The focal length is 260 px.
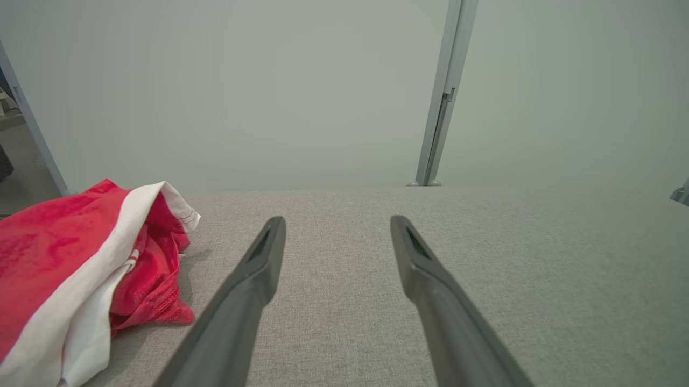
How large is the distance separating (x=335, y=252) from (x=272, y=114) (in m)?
0.451

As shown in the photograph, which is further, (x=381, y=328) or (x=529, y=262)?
(x=529, y=262)

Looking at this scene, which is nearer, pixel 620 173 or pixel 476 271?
pixel 476 271

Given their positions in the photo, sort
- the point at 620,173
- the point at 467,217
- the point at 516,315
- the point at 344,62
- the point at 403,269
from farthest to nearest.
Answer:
1. the point at 620,173
2. the point at 344,62
3. the point at 467,217
4. the point at 516,315
5. the point at 403,269

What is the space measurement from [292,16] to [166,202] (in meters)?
0.488

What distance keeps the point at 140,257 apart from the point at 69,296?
54mm

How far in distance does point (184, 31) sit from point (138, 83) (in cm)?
15.5

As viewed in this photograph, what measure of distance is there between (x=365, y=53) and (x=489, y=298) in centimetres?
54.7

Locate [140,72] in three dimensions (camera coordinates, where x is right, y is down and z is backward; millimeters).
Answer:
(-436, -245, -553)

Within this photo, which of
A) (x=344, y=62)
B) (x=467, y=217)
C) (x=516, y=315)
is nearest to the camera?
(x=516, y=315)

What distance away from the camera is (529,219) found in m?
0.373

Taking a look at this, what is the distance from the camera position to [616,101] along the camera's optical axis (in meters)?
0.717

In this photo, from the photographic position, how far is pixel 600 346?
0.671 feet

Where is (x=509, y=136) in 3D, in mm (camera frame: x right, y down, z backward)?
(465, -142, -745)

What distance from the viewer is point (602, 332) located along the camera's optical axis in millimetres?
215

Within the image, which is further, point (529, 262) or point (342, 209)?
point (342, 209)

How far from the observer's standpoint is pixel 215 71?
575 millimetres

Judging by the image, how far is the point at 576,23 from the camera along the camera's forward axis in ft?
2.017

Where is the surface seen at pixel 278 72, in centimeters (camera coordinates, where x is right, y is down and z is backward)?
(-14.8, -25.7, -59.4)

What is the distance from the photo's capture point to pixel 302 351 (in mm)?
197

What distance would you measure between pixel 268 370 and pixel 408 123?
0.622 m

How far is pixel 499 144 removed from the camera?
754mm

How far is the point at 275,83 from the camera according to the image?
603 mm
